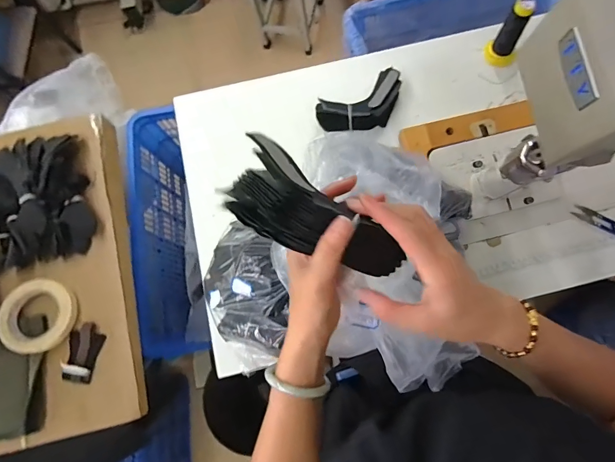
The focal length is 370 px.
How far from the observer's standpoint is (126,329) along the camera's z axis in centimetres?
63.4

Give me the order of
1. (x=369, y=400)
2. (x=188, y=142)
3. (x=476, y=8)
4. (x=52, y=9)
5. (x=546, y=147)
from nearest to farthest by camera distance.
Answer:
(x=546, y=147) → (x=369, y=400) → (x=188, y=142) → (x=476, y=8) → (x=52, y=9)

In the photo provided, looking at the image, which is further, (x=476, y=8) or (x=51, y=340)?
(x=476, y=8)

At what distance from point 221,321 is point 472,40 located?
2.299 ft

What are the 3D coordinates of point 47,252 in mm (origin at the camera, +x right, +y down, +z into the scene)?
(-420, 37, 649)

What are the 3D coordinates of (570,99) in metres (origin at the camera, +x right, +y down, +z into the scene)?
(0.219, -0.109, 0.288)

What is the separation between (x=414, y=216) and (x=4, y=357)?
0.680m

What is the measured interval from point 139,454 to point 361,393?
856 millimetres

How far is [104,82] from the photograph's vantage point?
96.4 centimetres

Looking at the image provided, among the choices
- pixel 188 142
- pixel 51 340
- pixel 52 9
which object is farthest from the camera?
pixel 52 9

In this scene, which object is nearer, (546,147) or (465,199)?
(546,147)

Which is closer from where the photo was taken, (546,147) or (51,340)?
(546,147)

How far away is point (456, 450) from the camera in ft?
0.792

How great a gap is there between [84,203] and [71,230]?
5.2 centimetres

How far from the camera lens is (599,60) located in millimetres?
251

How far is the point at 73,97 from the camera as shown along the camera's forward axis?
0.925m

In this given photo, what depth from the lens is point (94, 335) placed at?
0.623m

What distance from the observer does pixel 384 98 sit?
0.661 m

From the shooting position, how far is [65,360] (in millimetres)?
613

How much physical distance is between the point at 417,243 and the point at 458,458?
0.149 metres

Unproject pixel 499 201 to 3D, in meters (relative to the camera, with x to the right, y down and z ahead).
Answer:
(0.331, -0.050, 0.604)

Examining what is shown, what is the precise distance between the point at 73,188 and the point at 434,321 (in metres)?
0.638

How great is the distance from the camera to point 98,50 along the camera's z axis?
1658 millimetres
